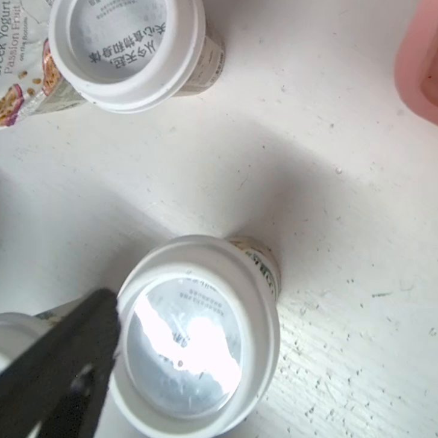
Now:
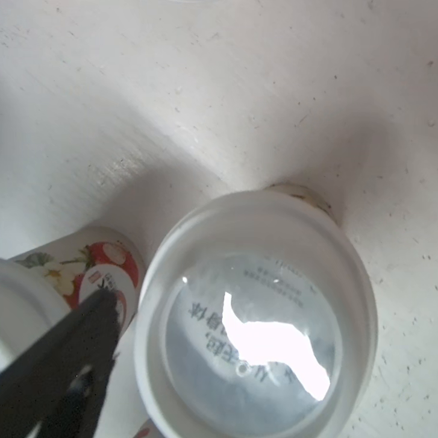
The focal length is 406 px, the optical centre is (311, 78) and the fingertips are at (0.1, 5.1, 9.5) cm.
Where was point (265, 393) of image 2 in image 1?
[197, 382]
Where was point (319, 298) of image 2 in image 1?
[230, 306]
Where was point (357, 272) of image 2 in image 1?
[256, 282]
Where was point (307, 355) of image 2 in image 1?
[225, 350]
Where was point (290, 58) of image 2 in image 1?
[229, 137]
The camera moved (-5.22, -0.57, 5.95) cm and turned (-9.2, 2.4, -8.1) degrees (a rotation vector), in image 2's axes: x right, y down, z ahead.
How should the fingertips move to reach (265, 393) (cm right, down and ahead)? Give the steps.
Match in image 1: (197, 382)
Lens distortion: small
Without the rotation = (197, 382) rotated by (9.2, -2.4, 8.1) degrees = (156, 276)
Disparity in y = 276 - 393 = -117 px
Pixels from centre = 276 - 78 = 198 px
Depth = (focal length * move down - pixels from centre * move ahead) / disparity = (406 * (-0.57) - 198 * 5.95) / (-117) = (-231.42 - 1178.1) / (-117) = -1409.52 / (-117) = 12.0 cm
Right of the camera: about -1.4 cm
Down from the camera: about 8.7 cm
Offset = (right, down, depth) - fingertips = (-1.4, 8.7, 12.0) - (0.1, 5.1, 9.5) = (-1.5, 3.6, 2.5) cm
Would closing now pinch that exact spot? no
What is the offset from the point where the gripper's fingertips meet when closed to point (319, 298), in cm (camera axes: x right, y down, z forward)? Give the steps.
Match in image 1: (230, 306)
Lens distortion: small
Without the rotation = (230, 306) rotated by (9.2, -2.4, 8.1) degrees = (193, 215)
Disparity in x = 193 - 319 = -126 px
Pixels from centre = 193 - 311 = -118 px
Depth = (focal length * move right - pixels from centre * move ahead) / disparity = (406 * (-5.22) - (-118) * 5.95) / (-126) = (-2119.32 - (-702.1)) / (-126) = -1417.22 / (-126) = 11.2 cm
Right of the camera: about 0.2 cm
Down from the camera: about 5.6 cm
Offset = (right, down, depth) - fingertips = (0.2, 5.6, 11.2) - (0.1, 5.1, 9.5) = (0.1, 0.5, 1.7) cm
Would closing now pinch that exact spot? maybe
